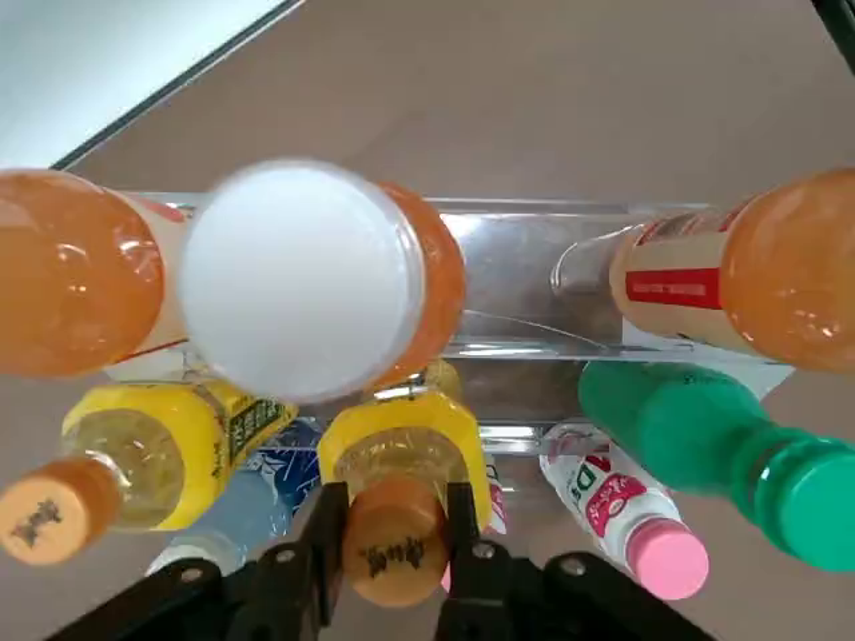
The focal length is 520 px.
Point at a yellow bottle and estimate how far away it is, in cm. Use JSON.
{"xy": [152, 453], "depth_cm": 18.9}
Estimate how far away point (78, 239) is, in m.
0.14
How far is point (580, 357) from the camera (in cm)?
25.6
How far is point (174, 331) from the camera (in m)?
0.19
